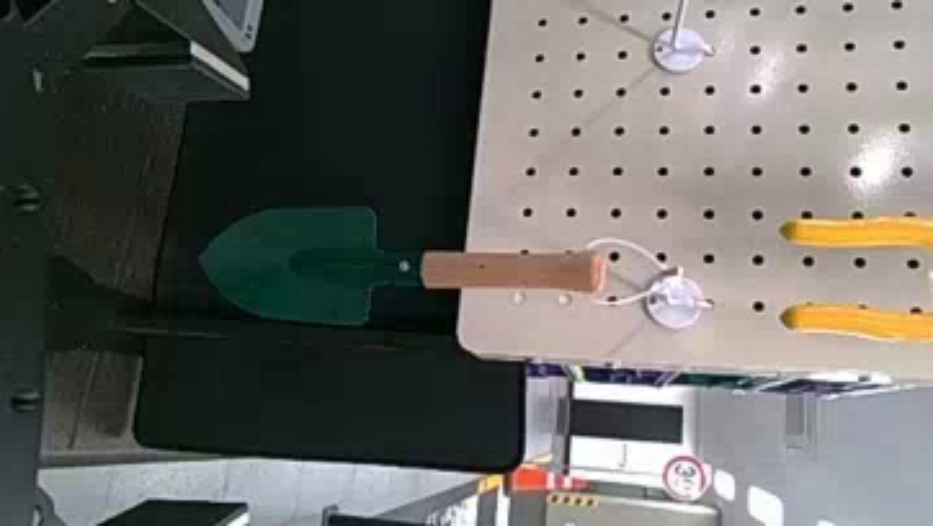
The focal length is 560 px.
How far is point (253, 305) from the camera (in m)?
0.291
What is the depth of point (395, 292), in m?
0.388
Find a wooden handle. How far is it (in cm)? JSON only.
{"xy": [560, 272], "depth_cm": 25.7}
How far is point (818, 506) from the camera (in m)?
3.626
